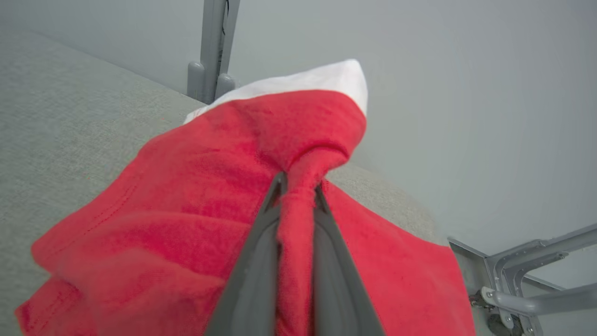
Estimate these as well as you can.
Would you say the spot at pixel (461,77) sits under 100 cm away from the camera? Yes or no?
yes

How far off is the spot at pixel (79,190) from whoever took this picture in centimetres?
roughly 15.4 cm

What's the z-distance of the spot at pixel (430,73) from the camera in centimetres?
roughly 43.7 cm

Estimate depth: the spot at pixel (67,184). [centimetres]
roughly 15.3 cm

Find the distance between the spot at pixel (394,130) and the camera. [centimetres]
roughly 54.6 cm

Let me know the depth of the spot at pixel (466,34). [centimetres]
roughly 38.1 cm

